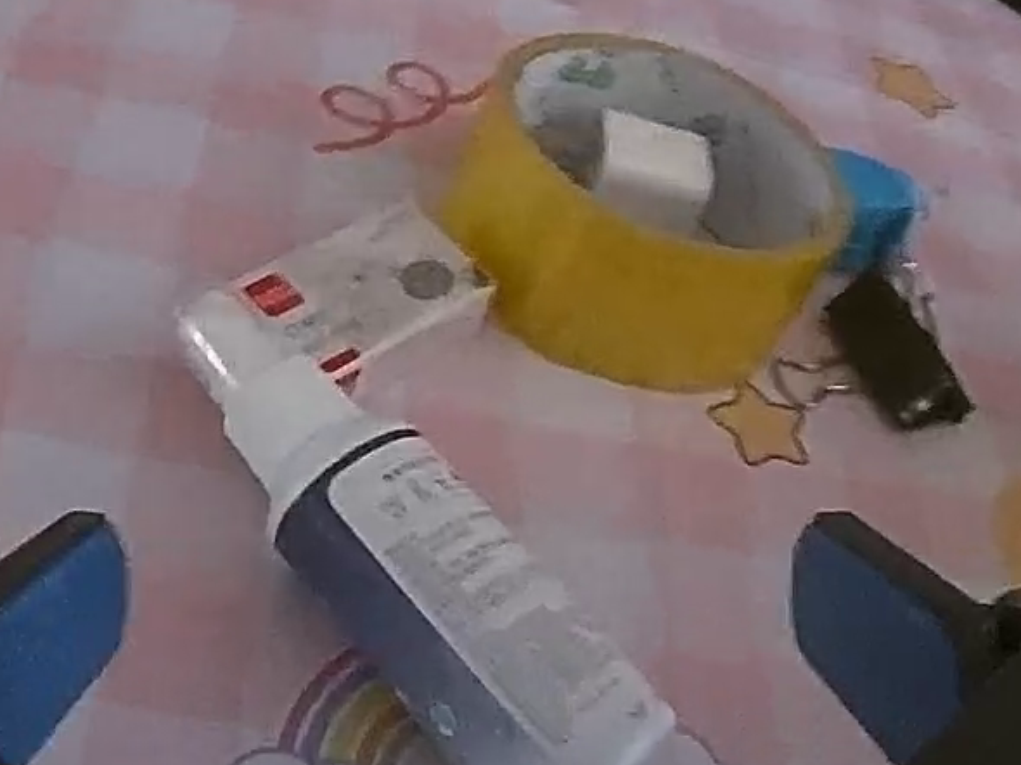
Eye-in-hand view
Question: I'm curious, is the tape roll wider than 4.5 in? Answer in JSON.
Answer: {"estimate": false}

Question: On the screen, to get to the tape roll, which vertical direction does the bottle need to take? Answer in JSON.
Answer: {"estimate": "up"}

Question: To end up at the bottle, should the tape roll be nudged left or right? Answer in JSON.
Answer: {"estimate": "left"}

